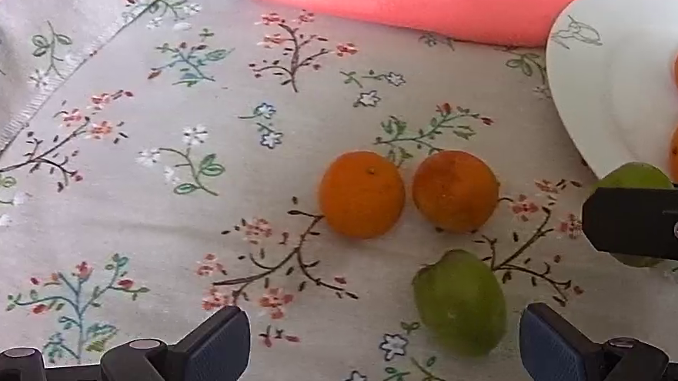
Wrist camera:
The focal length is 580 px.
need width of the green fruit at pixel (461, 303)
Use centimeters. Number only. 3.4
In the real world, how wide is the orange at pixel (362, 192)? Use centimeters. Number only. 3.0
From this vantage point, how far off is the white plate? Use centimeters. Number only. 28.2
Distance of the orange at pixel (362, 192) from the lens? Use centimeters. Number only. 19.9
What is the direct line distance between the orange at pixel (362, 192) and the white plate at pixel (615, 42)? Use centimeters. Number only. 17.1
